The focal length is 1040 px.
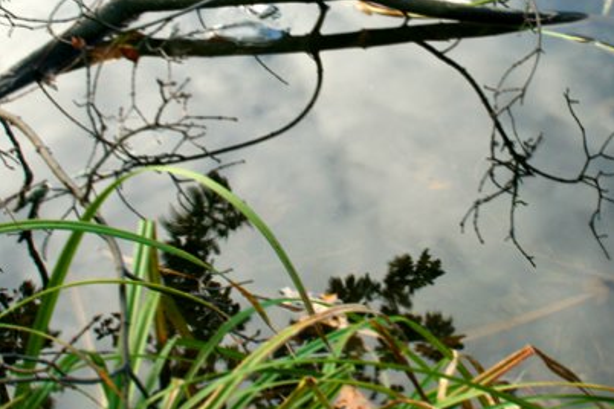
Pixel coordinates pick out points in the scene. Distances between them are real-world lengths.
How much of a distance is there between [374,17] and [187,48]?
2.09ft

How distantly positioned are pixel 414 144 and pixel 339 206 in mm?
326

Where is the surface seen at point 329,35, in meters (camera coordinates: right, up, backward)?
(0.07, 0.57, -3.49)

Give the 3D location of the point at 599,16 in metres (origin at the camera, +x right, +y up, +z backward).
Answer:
(0.99, 0.63, -3.41)

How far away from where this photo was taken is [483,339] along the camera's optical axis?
2626mm

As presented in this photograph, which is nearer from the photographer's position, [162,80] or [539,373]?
[539,373]

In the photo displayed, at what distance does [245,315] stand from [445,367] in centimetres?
42

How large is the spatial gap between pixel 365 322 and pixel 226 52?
5.99 ft

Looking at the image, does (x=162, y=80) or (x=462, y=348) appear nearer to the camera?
(x=462, y=348)

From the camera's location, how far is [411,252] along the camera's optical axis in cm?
282

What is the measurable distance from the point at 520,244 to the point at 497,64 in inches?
29.4

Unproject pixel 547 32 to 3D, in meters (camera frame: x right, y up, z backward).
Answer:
(0.80, 0.57, -3.38)

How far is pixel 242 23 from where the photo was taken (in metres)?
3.54

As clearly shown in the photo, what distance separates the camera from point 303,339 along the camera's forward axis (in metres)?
2.47

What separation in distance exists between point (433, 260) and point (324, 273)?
0.29 m

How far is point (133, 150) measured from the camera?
3.20m

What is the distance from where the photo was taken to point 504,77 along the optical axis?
326 centimetres

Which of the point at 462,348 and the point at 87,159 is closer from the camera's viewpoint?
the point at 462,348

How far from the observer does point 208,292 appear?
8.79 ft

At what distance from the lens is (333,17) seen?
11.6ft

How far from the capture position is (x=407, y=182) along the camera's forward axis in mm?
3013
